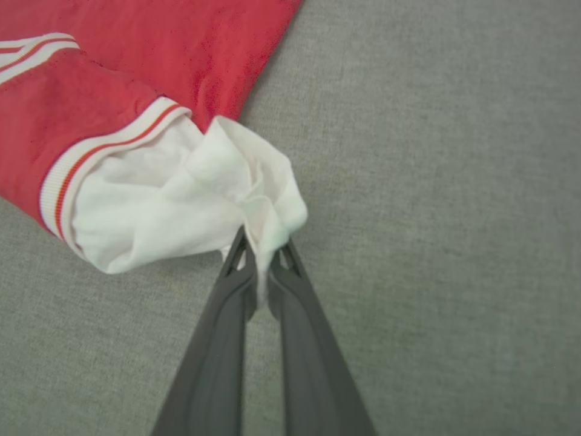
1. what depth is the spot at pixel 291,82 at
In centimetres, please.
17.2 cm
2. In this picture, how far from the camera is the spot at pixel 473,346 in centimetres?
12.8 cm
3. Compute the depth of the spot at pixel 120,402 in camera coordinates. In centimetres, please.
12.9 cm
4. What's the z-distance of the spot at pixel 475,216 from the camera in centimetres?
14.4 cm
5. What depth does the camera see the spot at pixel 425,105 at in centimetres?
16.4 cm
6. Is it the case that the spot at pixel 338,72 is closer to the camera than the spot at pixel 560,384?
nope
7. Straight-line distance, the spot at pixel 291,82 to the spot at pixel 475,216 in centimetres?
11.9 cm
